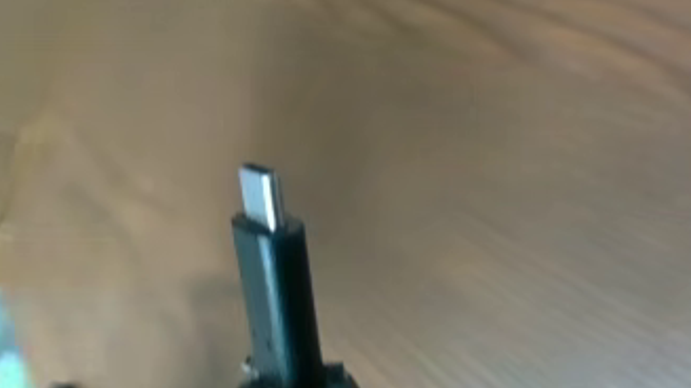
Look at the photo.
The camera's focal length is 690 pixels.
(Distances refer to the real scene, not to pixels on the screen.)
Q: What is the direct line distance between the spot at pixel 41,83 and the spot at pixel 196,338? Answer in a sentence.
A: The real-world distance between the spot at pixel 41,83 and the spot at pixel 196,338 is approximately 51.2 centimetres.
Q: How far away does the spot at pixel 196,338 sit from the point where this was shot? Answer in a sentence.
A: The spot at pixel 196,338 lies at roughly 48.5 centimetres from the camera.
Q: Distance of the spot at pixel 49,72 from the lens? Answer in a sentence.
A: The distance between the lens and the spot at pixel 49,72 is 83.6 centimetres.
